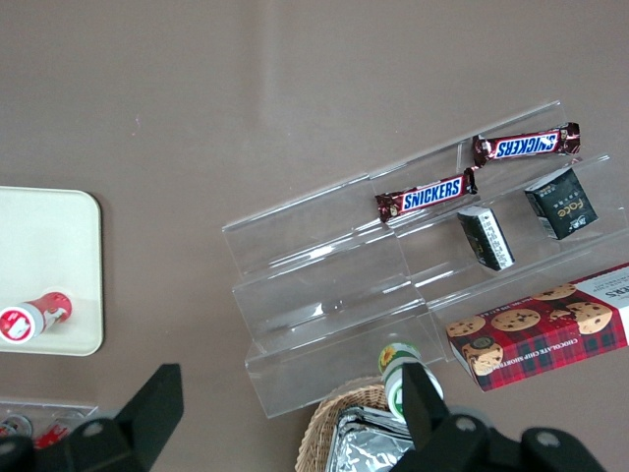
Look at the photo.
Compute the depth of the point at column 376, row 384 in camera coordinates. Roughly is fine. -> 543 millimetres
How far away from the viewer does the point at column 228, row 437 sit? Roughly is fine. -> 628 millimetres
Looking at this photo, what's the depth of the point at column 289, row 454? Roughly is fine. -> 628 millimetres
How far away does the point at column 170, row 199 sit from the point where this was shot? Roughly is fine. -> 580 millimetres
Give the depth of the point at column 240, row 63 relative to the camera. Roughly is fine. -> 557 millimetres
How far away does the point at column 452, row 245 sit from the point where this was shot? Roughly is fine. -> 586 millimetres
Work out how far the point at column 73, row 238 is from the camera's viewpoint. Roughly is fine. -> 589 millimetres
